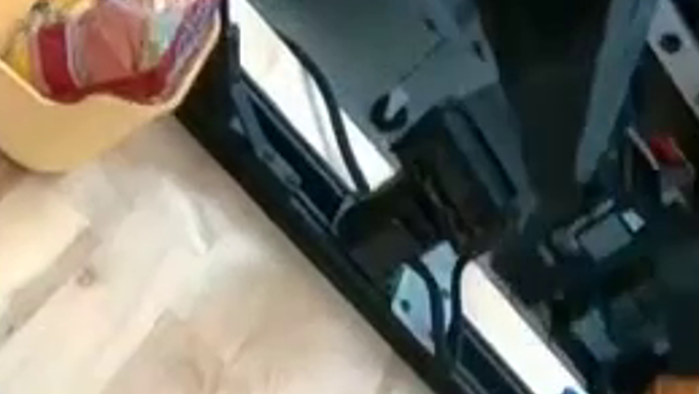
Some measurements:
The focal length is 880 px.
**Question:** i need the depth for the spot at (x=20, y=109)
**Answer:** 15.6 inches

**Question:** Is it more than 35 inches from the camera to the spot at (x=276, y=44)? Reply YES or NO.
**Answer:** NO

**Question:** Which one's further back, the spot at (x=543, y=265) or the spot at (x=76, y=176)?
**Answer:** The spot at (x=543, y=265)

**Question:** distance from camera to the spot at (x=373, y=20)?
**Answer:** 123.0 inches

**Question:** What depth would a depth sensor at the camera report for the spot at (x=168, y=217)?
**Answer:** 19.3 inches

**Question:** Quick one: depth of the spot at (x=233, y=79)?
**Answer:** 21.1 inches

